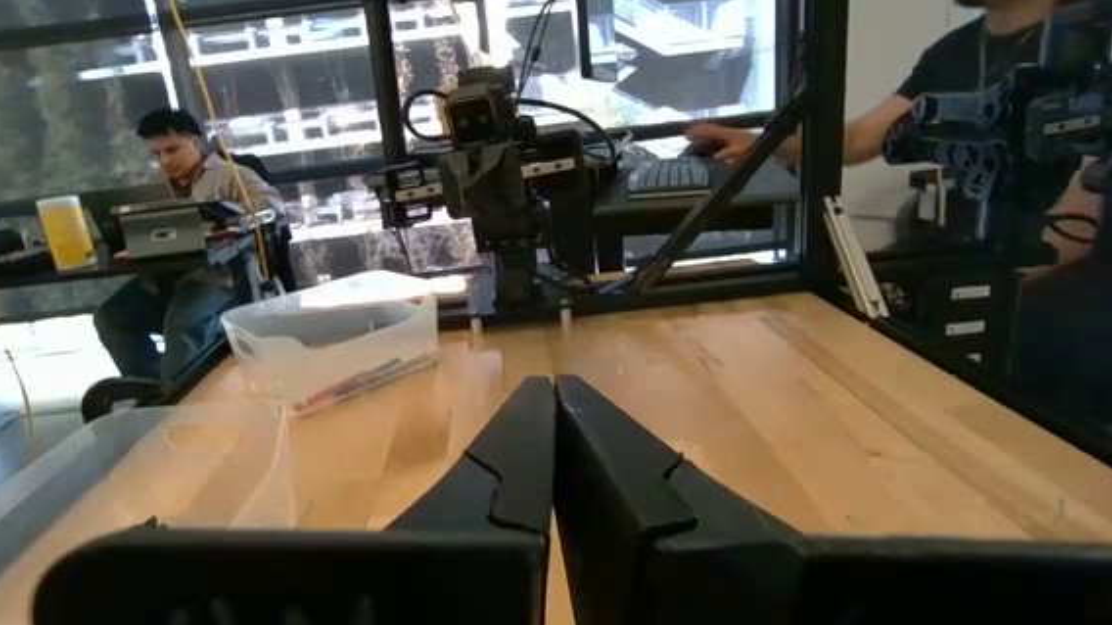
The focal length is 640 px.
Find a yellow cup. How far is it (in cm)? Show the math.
Position in the image: (65, 230)
Opposite edges: (56, 199), (79, 270)
Span in the image = √((79 − 56)² + (270 − 199)²) = 75 px
True span ≈ 21.9 cm
Distance from the camera = focal length × true span ÷ span in the image = 640 × 21.9 ÷ 75 = 186.9 cm
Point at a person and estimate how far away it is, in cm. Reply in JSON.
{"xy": [185, 151], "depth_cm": 242.3}
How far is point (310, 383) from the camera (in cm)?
59.0
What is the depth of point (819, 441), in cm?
45.5
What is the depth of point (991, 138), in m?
0.757
